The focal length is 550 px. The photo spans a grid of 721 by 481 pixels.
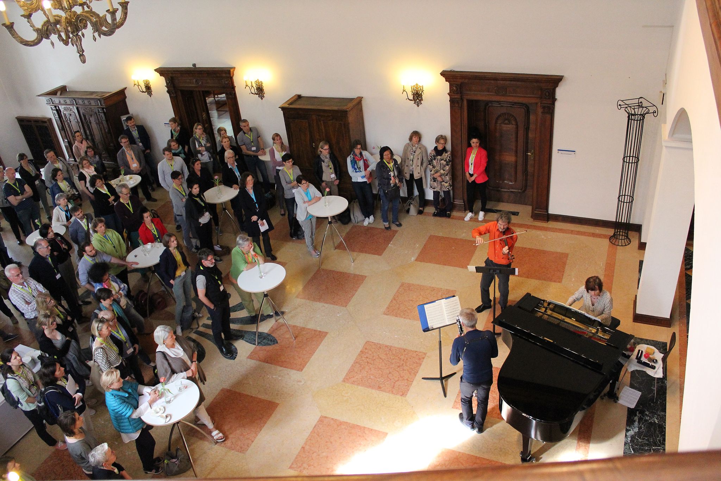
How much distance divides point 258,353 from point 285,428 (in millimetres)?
1385

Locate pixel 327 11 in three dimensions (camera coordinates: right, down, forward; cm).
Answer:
(-57, -388, 933)

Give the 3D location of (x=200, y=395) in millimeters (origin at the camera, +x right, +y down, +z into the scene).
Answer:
(-1654, 1601, 5660)

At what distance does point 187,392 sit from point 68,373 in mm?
1628

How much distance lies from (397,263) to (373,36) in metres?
3.84

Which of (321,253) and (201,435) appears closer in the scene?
(201,435)

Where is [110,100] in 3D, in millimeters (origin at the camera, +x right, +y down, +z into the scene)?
(-5420, -3032, 11875)

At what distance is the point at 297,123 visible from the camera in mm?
10141

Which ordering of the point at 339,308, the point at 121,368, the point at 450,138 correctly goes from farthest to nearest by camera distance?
the point at 450,138 → the point at 339,308 → the point at 121,368

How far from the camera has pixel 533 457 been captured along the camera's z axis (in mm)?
5527

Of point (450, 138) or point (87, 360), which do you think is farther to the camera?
point (450, 138)

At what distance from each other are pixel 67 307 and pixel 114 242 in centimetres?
159

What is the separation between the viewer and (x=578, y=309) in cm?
652

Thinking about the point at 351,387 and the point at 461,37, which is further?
the point at 461,37

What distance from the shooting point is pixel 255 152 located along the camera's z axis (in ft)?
35.6

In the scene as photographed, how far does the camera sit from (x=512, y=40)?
8312 mm

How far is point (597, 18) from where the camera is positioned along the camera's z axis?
25.0 feet

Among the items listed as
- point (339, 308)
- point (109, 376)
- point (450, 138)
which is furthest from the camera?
point (450, 138)

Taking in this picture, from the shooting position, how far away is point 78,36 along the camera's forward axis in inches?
201

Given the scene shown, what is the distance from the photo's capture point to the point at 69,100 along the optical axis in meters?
12.1

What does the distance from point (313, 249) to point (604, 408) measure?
504cm

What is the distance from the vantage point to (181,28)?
35.0ft

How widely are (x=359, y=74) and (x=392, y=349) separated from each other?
16.6 ft
